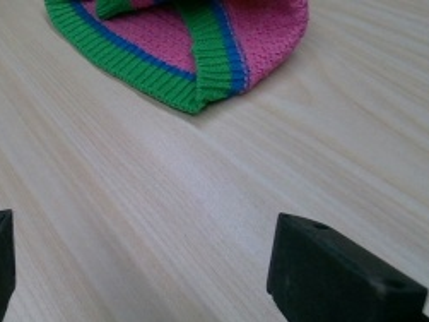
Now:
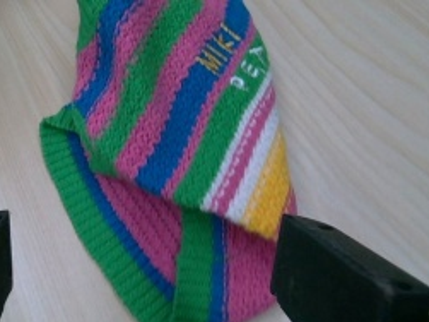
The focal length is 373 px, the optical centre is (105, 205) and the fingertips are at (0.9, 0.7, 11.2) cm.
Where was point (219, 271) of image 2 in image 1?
[232, 45]
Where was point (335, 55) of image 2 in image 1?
out of view
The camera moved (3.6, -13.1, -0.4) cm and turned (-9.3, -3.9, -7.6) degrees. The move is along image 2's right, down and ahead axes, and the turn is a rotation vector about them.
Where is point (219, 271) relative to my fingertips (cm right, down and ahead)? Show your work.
In image 1: (232, 45)
Lens distortion: small
With the camera's turn undone = (232, 45) rotated by (9.3, 3.9, 7.6) degrees = (301, -16)
Shift in y = -16 - 271 = -287 px
Pixels from centre = -16 - 205 = -221 px
Depth = (focal length · move down - pixels from centre · move ahead) / shift = (373 · (-13.1) - (-221) · (-0.4)) / (-287) = (-4886.3 - 88.4) / (-287) = -4974.7 / (-287) = 17.3 cm
Right of the camera = (x - centre x) · depth / focal length = (219 - 105) · 17.3 / 373 = 5.3 cm
Down from the camera = (y - centre y) · depth / focal length = (271 - 205) · 17.3 / 373 = 3.1 cm
Offset = (right, down, depth) - fingertips = (5.3, 3.1, 17.3) - (0.9, 0.7, 11.2) = (4.4, 2.4, 6.1) cm
Is that point where the fingertips would close? no
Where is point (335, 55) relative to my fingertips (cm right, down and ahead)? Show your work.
In image 1: out of view, so can't triangulate
Depth by eye ≈ 21.3 cm
Right of the camera ≈ 13.3 cm
Down from the camera ≈ -8.6 cm
Offset = (right, down, depth) - fingertips = (13.3, -8.6, 21.3) - (0.9, 0.7, 11.2) = (12.4, -9.3, 10.1) cm
Is that point where the fingertips would close? no
